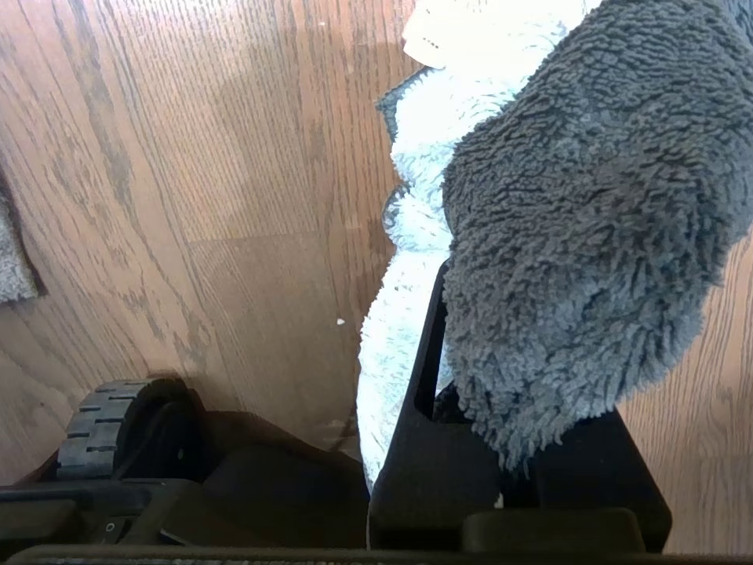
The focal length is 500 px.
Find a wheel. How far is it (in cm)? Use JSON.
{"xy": [132, 424], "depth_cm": 44.8}
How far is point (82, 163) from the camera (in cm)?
44.5
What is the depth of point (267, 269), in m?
0.486
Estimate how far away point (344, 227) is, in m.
0.470
